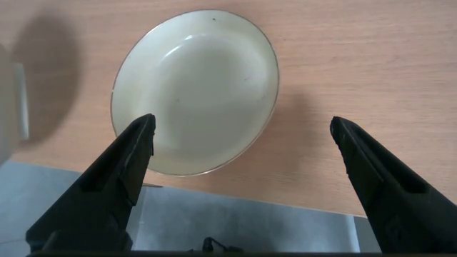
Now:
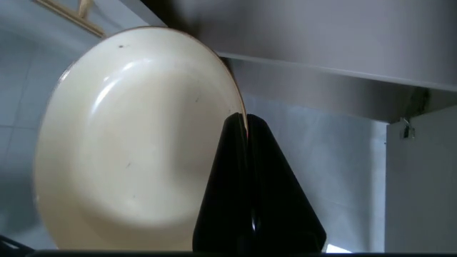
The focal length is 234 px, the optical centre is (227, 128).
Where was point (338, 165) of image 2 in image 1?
[324, 231]
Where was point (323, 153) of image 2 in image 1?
[311, 221]
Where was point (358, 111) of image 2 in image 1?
hidden
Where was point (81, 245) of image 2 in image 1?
out of view
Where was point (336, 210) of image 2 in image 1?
out of view
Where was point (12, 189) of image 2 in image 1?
out of view
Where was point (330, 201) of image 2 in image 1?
out of view
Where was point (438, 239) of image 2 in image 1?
out of view
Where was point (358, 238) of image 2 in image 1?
out of view
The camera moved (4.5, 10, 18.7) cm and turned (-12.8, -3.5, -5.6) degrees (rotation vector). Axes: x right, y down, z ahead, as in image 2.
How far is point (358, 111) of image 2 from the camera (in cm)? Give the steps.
In image 1: hidden, so can't triangulate
Depth: about 52.7 cm
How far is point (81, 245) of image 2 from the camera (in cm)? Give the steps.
In image 1: out of view, so can't triangulate
Depth: about 14.1 cm
